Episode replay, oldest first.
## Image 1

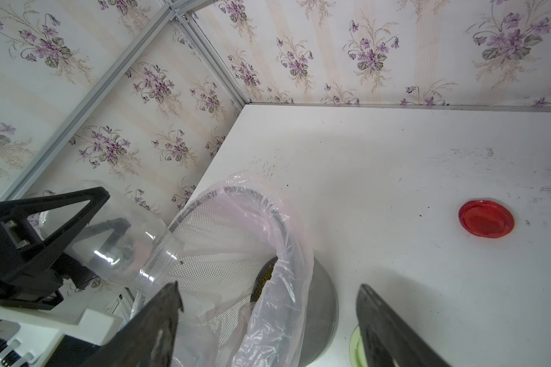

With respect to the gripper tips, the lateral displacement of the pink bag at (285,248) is two centimetres to the right.
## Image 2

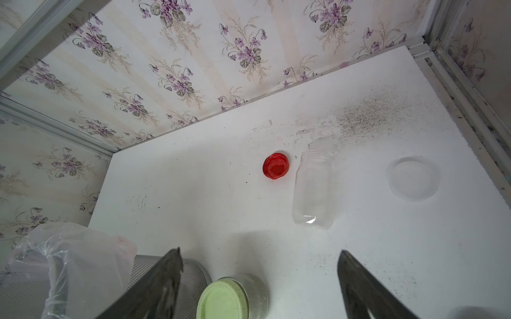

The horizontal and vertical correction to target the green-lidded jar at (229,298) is four centimetres to the left and twenty-one centimetres down.
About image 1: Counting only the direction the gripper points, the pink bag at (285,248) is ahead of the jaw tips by ten centimetres.
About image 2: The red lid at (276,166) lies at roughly forty-four centimetres from the camera.
